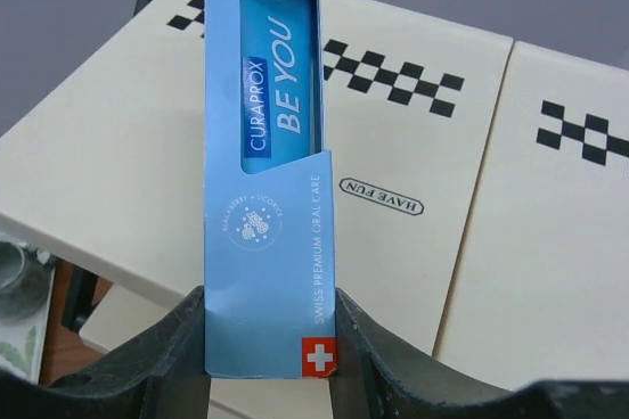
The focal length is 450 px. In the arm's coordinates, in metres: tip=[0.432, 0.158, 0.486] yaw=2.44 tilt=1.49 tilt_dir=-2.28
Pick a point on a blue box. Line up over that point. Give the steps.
Blue box: pixel (269, 197)
Going straight down, the gripper lands at: (270, 295)
Gap right in the image ≈ 0.000 m
Gap up in the image ≈ 0.011 m
Image right, in the arm's axes = (cos(yaw), sin(yaw)) = (cos(2.44), sin(2.44)) = (-0.764, 0.645)
Image up, in the arm's axes = (-sin(yaw), cos(yaw)) = (-0.645, -0.764)
Move = gap right × image right + gap up × image up = 0.000 × (-0.764, 0.645) + 0.011 × (-0.645, -0.764) = (-0.007, -0.008) m
Goal = tip + move = (0.432, 0.158) + (-0.007, -0.008) = (0.425, 0.150) m
Distance to move = √((-0.007)² + (-0.008)²) = 0.011 m
Lined up to begin with (within 0.02 m)? 0.011 < 0.02, so yes
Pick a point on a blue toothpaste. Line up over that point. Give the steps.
Blue toothpaste: pixel (277, 6)
Going straight down, the gripper lands at: (270, 295)
Gap right in the image ≈ 0.002 m
Gap up in the image ≈ 0.071 m
Image right, in the arm's axes = (cos(yaw), sin(yaw)) = (cos(2.44), sin(2.44)) = (-0.764, 0.645)
Image up, in the arm's axes = (-sin(yaw), cos(yaw)) = (-0.645, -0.764)
Move = gap right × image right + gap up × image up = 0.002 × (-0.764, 0.645) + 0.071 × (-0.645, -0.764) = (-0.047, -0.053) m
Goal = tip + move = (0.432, 0.158) + (-0.047, -0.053) = (0.385, 0.105) m
Distance to move = √((-0.047)² + (-0.053)²) = 0.071 m
Lined up to begin with (within 0.02 m)? 0.071 ≥ 0.02, so no
